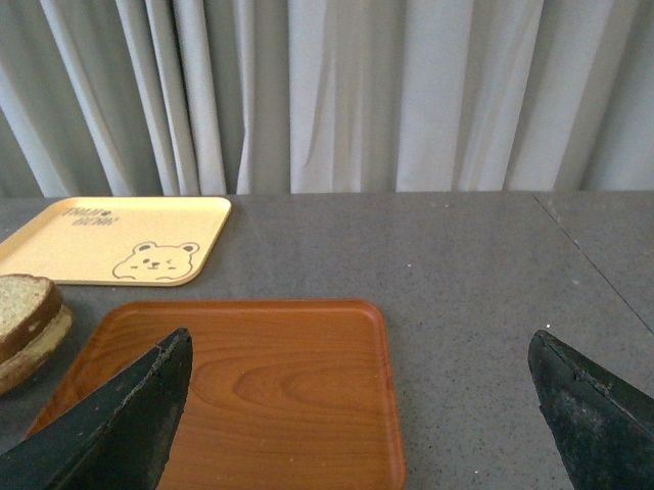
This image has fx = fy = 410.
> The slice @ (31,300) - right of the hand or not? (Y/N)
N.
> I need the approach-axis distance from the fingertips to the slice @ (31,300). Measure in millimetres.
About 220 millimetres, forward only.
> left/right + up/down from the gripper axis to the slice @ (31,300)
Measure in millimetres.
Go 281 millimetres to the left and 156 millimetres down.
